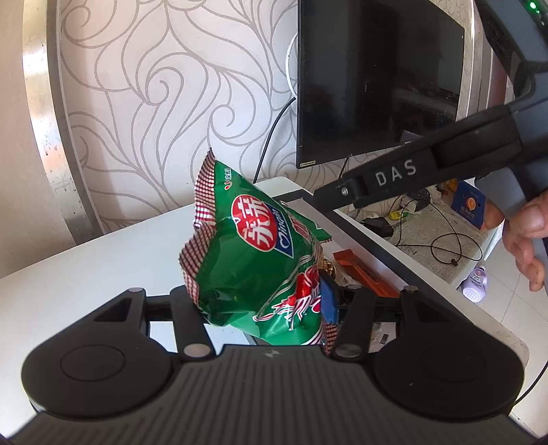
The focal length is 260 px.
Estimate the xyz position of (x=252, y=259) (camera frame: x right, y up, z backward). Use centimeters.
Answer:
(-0.9, -1.8, -10.3)

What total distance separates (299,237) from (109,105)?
0.443 m

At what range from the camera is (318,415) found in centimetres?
3.8

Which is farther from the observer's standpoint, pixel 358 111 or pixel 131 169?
pixel 358 111

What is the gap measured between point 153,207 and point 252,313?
485 mm

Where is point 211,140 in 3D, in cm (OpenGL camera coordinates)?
(-13.1, 15.6, -51.2)

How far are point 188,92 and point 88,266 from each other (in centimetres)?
35.6

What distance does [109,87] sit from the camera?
34.8 centimetres

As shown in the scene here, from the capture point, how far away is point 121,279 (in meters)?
0.281

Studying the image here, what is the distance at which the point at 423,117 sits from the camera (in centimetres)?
74.7

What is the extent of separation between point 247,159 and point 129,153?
0.263m

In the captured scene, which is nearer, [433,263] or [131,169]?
[131,169]

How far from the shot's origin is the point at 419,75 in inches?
24.82

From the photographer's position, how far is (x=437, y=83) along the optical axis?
0.706m

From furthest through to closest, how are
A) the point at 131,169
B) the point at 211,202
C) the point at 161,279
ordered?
the point at 131,169, the point at 161,279, the point at 211,202

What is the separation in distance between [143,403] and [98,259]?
1.169 feet

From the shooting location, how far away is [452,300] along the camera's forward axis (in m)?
0.242

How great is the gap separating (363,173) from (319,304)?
0.216 feet

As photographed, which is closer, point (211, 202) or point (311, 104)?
point (211, 202)

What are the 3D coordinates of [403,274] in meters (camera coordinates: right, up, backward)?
(0.139, -0.063, -0.245)

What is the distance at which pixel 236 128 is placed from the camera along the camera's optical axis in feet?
1.732

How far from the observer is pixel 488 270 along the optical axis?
1265mm

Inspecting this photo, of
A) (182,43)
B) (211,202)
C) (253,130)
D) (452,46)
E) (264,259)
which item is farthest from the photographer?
(452,46)
